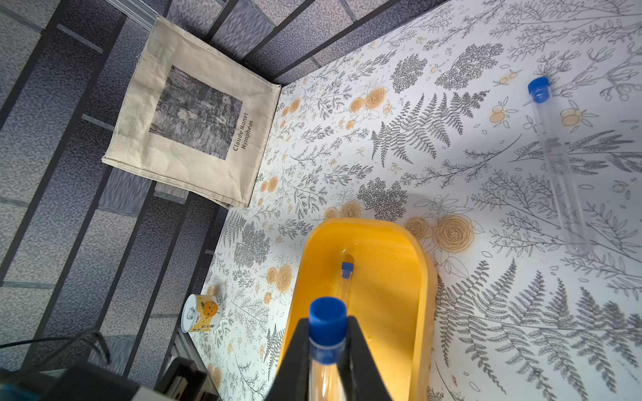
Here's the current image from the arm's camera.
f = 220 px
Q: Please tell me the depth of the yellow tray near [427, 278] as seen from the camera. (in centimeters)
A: That's 18.8 centimeters.
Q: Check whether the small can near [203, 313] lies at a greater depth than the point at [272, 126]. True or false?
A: false
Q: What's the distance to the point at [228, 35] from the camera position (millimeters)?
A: Estimated at 577 millimeters.
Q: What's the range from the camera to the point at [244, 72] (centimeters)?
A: Close to 62.5 centimeters.
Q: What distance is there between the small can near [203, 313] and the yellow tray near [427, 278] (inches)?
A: The distance is about 19.5 inches.
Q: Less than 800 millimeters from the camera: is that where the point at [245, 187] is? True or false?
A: true
